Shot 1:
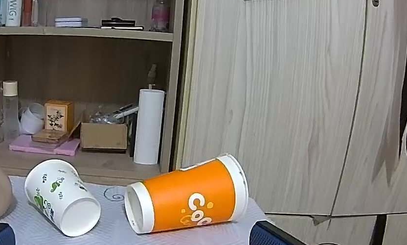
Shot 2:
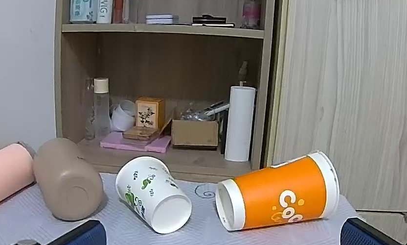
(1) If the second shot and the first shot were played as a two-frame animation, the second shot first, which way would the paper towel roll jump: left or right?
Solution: left
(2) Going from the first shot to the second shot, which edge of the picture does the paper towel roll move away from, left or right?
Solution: left
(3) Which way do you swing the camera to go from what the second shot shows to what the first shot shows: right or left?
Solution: right
